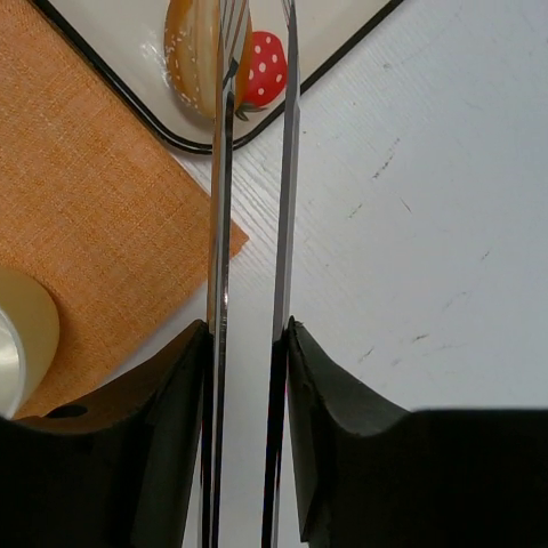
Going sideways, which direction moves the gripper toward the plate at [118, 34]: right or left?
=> Left.
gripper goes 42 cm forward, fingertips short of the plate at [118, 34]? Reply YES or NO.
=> NO.
